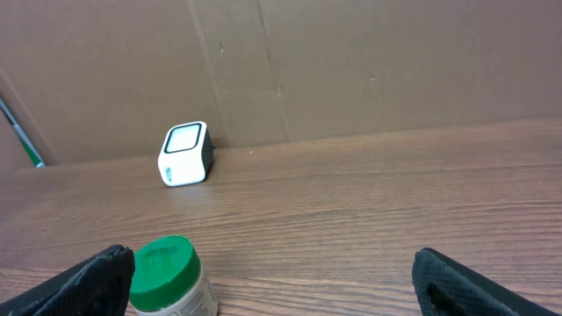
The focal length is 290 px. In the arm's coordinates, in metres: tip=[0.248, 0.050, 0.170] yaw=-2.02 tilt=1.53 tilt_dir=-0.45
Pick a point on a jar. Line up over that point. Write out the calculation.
Jar: at (172, 292)
Spot straight below the gripper: below the image
Offset right in the image ~ -0.113 m
Offset up in the image ~ 0.090 m
Image right, in the arm's axes = (cos(yaw), sin(yaw)) = (cos(-2.02), sin(-2.02)) = (-0.434, -0.901)
Image up, in the arm's axes = (-sin(yaw), cos(yaw)) = (0.901, -0.434)
Move = offset right * image right + offset up * image up = -0.113 * (-0.434, -0.901) + 0.090 * (0.901, -0.434) = (0.130, 0.063) m
Target = tip + move = (0.248, 0.050) + (0.130, 0.063) = (0.378, 0.113) m
Length of the move = sqrt(0.130**2 + 0.063**2) = 0.144 m
Lined up before moving (within 0.02 m)? 0.144 >= 0.02, so no
